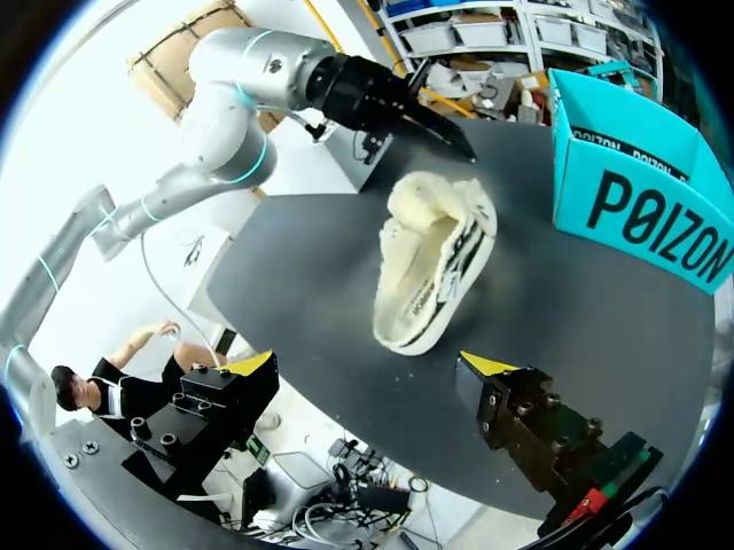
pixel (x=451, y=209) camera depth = 10in
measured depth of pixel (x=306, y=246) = 19in
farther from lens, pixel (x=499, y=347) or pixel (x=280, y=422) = Pixel (x=280, y=422)
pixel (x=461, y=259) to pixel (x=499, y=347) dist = 5in
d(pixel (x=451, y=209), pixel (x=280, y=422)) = 54in
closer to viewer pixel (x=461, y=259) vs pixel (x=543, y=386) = Pixel (x=543, y=386)
